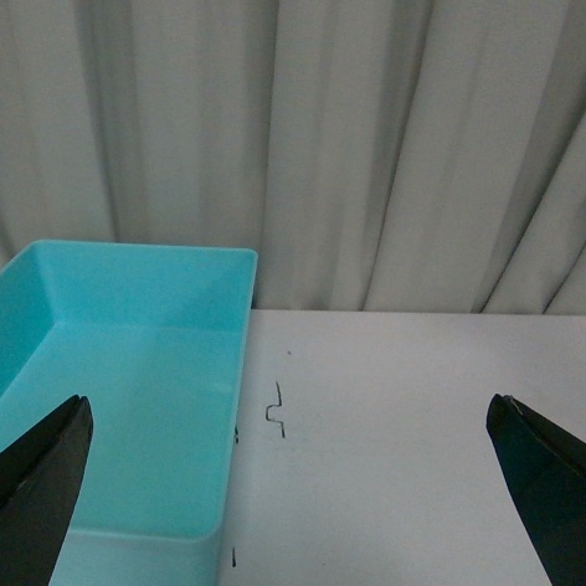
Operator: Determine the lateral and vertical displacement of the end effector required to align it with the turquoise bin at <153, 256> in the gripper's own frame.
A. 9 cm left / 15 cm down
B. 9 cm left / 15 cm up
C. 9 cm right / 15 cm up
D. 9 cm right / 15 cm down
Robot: A. 9 cm left / 15 cm down
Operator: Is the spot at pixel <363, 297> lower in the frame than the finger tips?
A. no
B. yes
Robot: A. no
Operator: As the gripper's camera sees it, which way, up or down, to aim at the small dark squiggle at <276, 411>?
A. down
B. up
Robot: A. down
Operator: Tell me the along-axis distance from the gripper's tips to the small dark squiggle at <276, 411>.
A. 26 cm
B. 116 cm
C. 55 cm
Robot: A. 26 cm
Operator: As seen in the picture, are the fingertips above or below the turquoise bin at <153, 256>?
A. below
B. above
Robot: A. below
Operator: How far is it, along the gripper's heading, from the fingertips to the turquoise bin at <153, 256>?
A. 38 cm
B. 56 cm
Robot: A. 38 cm
